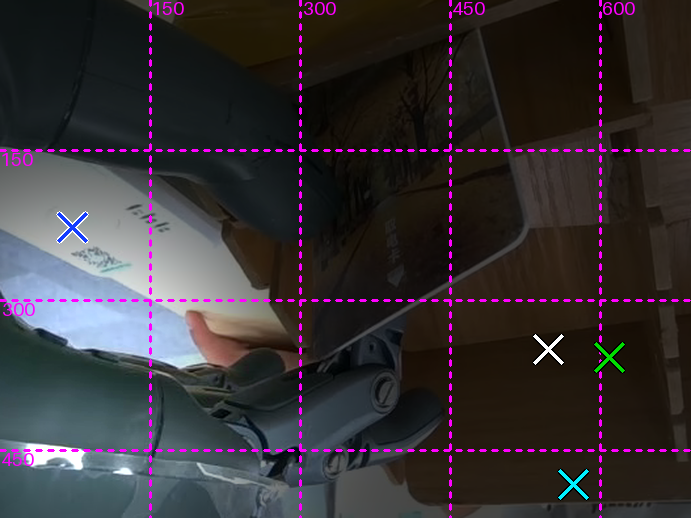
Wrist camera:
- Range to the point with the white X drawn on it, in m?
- 0.224 metres
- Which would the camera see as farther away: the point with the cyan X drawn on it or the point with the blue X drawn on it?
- the point with the blue X drawn on it
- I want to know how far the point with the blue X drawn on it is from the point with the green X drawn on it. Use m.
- 0.235 metres
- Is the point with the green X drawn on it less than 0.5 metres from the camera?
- yes
